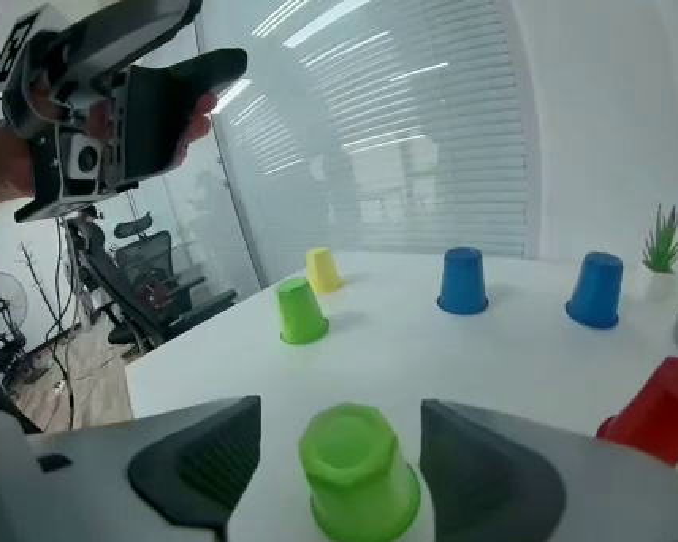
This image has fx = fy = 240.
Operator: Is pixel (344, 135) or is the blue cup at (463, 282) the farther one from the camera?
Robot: pixel (344, 135)
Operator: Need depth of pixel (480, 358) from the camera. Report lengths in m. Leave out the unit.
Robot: 0.220
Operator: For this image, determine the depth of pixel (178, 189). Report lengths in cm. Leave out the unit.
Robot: 142.3
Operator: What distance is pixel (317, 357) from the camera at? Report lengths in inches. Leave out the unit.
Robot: 11.1
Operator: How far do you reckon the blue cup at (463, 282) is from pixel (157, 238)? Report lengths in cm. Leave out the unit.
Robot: 216.9
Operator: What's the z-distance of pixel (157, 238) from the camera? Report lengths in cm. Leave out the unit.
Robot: 167.4
